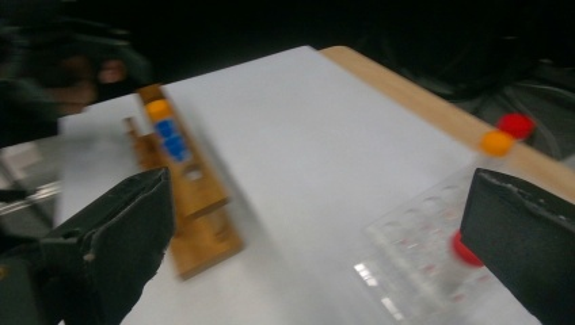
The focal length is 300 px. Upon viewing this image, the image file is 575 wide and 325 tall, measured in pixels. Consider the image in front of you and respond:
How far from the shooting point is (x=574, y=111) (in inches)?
56.33

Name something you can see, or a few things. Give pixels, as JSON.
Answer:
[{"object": "red-capped tube", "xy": [463, 249]}]

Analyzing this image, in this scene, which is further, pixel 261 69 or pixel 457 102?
pixel 457 102

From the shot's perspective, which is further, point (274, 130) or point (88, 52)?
point (274, 130)

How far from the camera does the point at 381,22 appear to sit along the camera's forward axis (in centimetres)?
145.4

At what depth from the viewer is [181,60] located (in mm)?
1127

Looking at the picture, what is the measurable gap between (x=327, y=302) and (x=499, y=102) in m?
1.717

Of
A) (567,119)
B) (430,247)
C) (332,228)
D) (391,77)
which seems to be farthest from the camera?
(567,119)

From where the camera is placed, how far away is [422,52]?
143.8cm

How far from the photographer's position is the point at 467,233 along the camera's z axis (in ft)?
0.285

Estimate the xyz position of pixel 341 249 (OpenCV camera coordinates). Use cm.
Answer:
(5.6, 8.8, 29.8)

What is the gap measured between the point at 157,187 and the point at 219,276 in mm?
234

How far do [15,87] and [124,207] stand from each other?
26.5 cm

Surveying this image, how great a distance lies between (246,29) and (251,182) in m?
1.007

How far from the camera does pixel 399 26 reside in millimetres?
1426

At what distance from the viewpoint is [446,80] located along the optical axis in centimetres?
149.2

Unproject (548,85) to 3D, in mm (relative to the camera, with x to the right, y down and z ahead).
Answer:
(1432, -422, 1596)

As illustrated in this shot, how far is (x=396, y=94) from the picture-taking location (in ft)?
1.756
